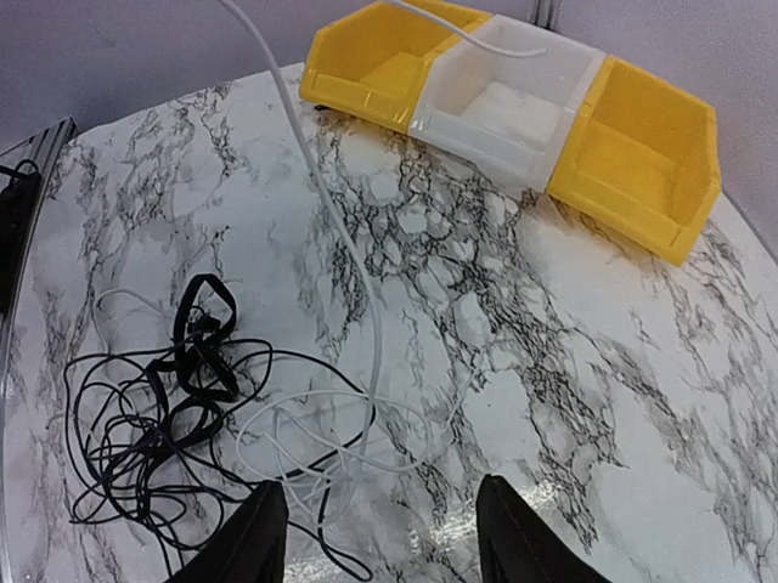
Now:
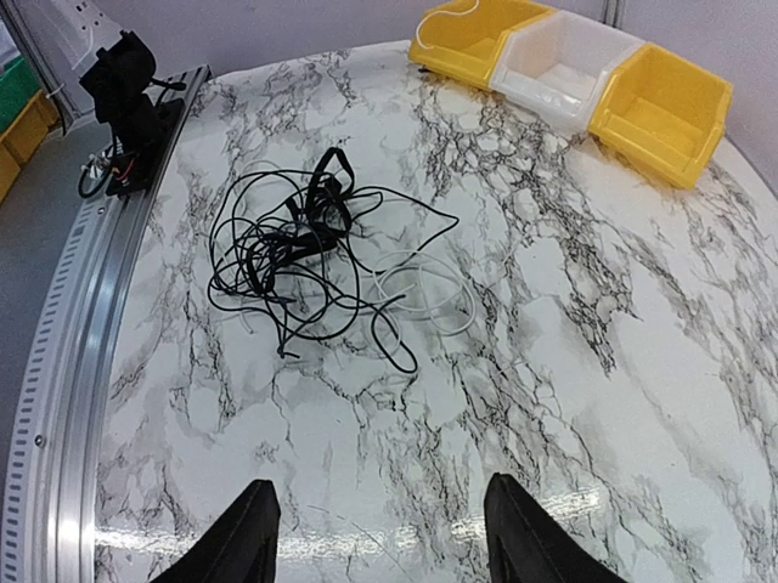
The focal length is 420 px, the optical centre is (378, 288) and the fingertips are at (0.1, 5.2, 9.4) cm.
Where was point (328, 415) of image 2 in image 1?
out of view
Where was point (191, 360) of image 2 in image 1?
[89, 574]
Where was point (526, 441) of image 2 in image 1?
out of view
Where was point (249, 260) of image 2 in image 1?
[117, 457]
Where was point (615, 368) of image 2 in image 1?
[597, 540]
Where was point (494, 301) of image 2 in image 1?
[441, 483]
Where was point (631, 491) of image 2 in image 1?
out of view
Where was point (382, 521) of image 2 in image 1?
out of view
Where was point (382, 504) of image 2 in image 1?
out of view
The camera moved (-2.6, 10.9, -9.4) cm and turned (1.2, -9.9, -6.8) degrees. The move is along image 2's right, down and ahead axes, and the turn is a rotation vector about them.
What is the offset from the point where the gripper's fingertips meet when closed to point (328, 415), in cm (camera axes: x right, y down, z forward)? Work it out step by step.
Same point in image 1: out of view, so can't triangulate
Depth ≈ 26.5 cm
Right of the camera ≈ -3.3 cm
Down from the camera ≈ 8.3 cm
Offset = (right, down, depth) - fingertips = (-3.3, 8.3, 26.5) - (0.1, 5.2, 9.4) = (-3.4, 3.1, 17.1) cm
Would closing now pinch that exact spot? no
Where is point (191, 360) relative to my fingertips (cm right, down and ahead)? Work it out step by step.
Same point in image 1: (89, 574)
Lens distortion: too large to triangulate
Depth ≈ 29.9 cm
Right of the camera ≈ -14.5 cm
Down from the camera ≈ 5.5 cm
Offset = (right, down, depth) - fingertips = (-14.5, 5.5, 29.9) - (0.1, 5.2, 9.4) = (-14.6, 0.3, 20.5) cm
Would closing now pinch that exact spot? no
